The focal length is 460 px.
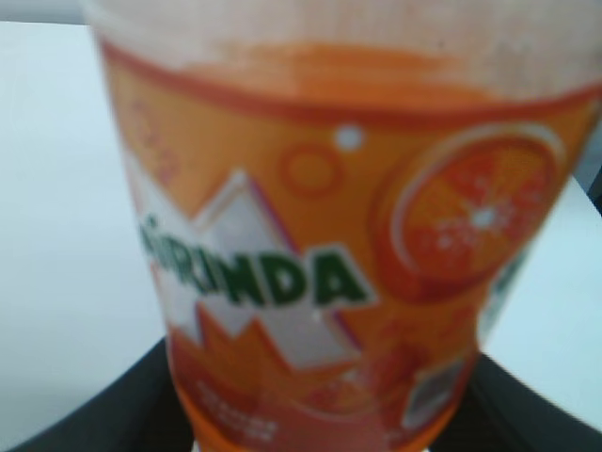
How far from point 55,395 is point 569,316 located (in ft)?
0.734

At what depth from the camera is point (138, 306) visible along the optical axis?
0.693 feet

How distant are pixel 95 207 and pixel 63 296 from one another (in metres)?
0.064

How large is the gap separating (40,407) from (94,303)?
50mm

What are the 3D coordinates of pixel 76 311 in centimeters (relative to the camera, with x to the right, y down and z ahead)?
(-10.0, 4.5, 20.7)

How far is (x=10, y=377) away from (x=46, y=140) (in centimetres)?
18.0

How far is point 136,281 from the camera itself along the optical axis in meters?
0.223

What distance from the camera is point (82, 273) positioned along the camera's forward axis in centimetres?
22.4

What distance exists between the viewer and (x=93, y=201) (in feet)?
0.873

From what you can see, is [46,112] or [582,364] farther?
[46,112]

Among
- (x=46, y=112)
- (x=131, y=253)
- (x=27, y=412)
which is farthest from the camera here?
(x=46, y=112)

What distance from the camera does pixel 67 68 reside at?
39.3cm

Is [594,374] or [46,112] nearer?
[594,374]

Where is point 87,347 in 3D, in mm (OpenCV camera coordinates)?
(-88, 57, 193)

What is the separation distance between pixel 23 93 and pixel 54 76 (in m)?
0.033

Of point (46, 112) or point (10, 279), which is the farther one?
point (46, 112)

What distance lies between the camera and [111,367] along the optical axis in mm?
188

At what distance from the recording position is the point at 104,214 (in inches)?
10.17

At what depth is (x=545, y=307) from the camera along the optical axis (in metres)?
0.222

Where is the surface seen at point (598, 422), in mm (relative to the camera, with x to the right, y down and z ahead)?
(116, 82, 181)

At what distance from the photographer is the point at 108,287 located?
0.718ft

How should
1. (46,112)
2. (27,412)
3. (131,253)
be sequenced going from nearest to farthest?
(27,412) → (131,253) → (46,112)

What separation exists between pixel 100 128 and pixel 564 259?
0.302m
